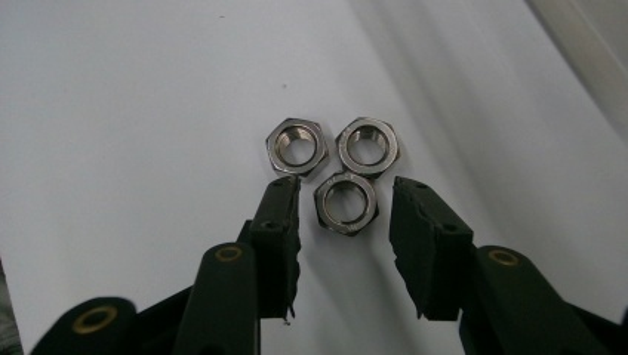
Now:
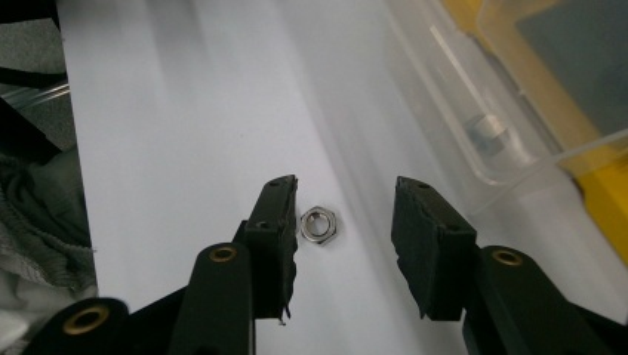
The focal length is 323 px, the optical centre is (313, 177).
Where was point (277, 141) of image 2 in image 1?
[284, 23]
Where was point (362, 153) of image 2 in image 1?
[424, 32]
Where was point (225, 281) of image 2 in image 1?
on the gripper
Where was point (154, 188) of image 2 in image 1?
[90, 112]
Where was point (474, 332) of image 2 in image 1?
on the gripper
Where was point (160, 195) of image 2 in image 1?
[101, 123]
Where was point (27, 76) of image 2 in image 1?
out of view
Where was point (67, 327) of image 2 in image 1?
on the gripper
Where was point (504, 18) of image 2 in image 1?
out of view
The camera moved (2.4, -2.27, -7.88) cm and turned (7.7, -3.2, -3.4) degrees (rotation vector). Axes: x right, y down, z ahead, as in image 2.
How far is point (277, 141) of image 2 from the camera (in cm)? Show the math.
Match in image 1: (284, 23)
Lens distortion: small
Corrected for the turn = (284, 23) rotated by (-7.7, 3.2, 3.4) degrees = (311, 73)
Shift in y = 73 - 141 = -68 px
Pixels from centre = 73 - 177 = -104 px
Depth = (focal length * move down - pixels from centre * move ahead) / shift = (323 * (-2.27) - (-104) * (-7.88)) / (-68) = (-733.21 - 819.52) / (-68) = -1552.73 / (-68) = 22.8 cm
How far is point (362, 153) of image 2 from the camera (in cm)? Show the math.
Match in image 1: (424, 32)
Lens distortion: small
Corrected for the turn = (424, 32) rotated by (-7.7, 3.2, 3.4) degrees = (446, 86)
Shift in x = 446 - 362 = 84 px
Pixels from centre = 446 - 313 = 133 px
Depth = (focal length * move right - pixels from centre * move ahead) / shift = (323 * 2.4 - 133 * (-7.88)) / 84 = (775.2 - (-1048.04)) / 84 = 1823.24 / 84 = 21.7 cm
